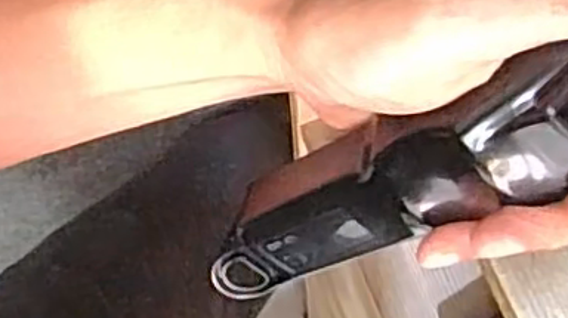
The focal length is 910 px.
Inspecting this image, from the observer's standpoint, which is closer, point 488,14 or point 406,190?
point 488,14

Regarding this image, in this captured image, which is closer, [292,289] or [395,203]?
[395,203]

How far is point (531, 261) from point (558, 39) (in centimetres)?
8.9

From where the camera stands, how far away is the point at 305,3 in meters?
0.259

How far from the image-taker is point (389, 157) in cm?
26.4

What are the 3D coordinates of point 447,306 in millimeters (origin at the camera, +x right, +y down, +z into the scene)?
(99, 90, 547)

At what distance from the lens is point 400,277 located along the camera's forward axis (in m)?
0.549

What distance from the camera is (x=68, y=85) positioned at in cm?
31.5

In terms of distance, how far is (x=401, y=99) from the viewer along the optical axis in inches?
9.49

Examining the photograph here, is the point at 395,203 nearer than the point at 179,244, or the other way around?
the point at 395,203

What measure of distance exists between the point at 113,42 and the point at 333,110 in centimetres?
7.7

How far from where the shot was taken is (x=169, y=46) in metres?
0.294

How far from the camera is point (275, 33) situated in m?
0.266

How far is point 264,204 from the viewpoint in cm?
30.2

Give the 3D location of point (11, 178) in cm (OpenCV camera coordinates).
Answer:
(-21.9, 1.5, 73.4)

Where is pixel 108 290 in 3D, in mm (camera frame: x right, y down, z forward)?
(-113, 85, 588)

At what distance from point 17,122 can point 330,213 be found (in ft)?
0.400

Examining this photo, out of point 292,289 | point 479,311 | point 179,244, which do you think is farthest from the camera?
point 292,289

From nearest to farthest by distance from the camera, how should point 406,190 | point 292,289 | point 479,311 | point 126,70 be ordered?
point 406,190 → point 126,70 → point 479,311 → point 292,289

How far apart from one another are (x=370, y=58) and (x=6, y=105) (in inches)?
5.91

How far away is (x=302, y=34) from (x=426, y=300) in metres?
0.324

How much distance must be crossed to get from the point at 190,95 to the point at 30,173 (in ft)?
1.478

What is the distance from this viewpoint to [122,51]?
0.303 m
